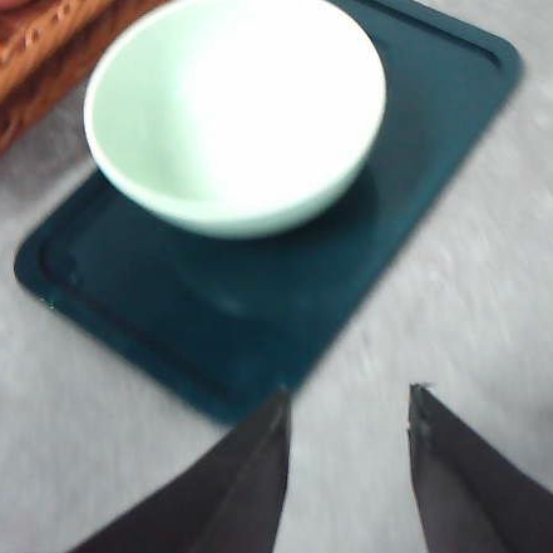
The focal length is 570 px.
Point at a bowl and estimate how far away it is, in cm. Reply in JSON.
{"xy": [235, 102], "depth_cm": 30.3}
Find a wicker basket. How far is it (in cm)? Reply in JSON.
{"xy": [54, 38], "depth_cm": 27.6}
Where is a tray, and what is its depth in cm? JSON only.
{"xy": [227, 321], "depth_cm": 27.0}
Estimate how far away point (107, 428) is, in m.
0.255
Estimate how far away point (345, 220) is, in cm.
29.1
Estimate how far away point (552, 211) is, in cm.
29.2
